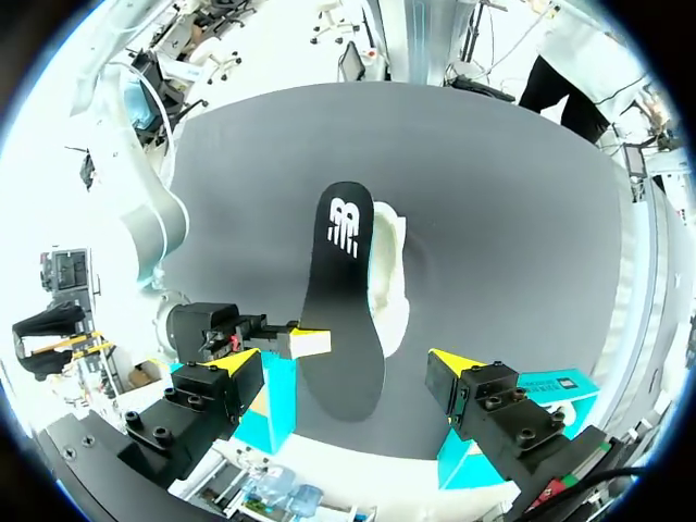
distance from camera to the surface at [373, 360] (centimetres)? about 21.3 cm
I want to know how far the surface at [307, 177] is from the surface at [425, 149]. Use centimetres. about 26.5 cm
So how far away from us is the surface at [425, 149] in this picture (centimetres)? about 41.6 cm
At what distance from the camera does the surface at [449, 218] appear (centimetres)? about 41.7 cm
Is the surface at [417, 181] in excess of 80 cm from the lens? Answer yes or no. no
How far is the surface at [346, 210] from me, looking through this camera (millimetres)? about 222 mm
